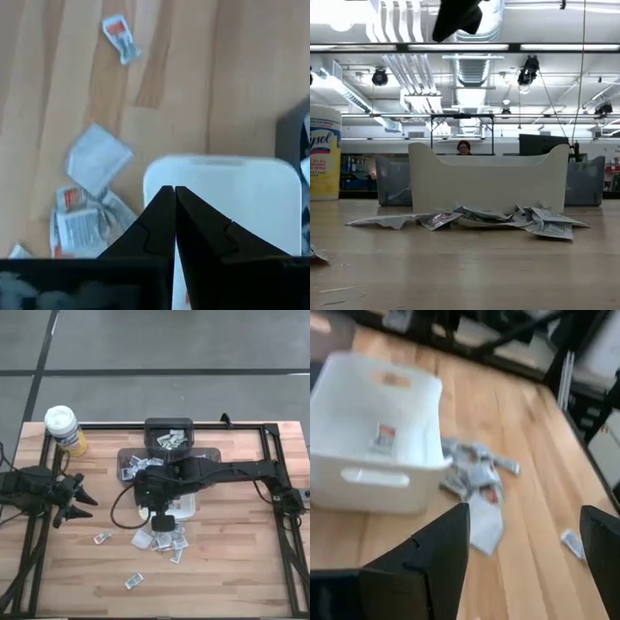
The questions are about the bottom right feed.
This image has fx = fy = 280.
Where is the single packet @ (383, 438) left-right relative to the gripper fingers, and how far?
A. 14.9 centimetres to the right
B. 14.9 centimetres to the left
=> B.
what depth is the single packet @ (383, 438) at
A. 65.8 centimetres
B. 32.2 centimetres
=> B.
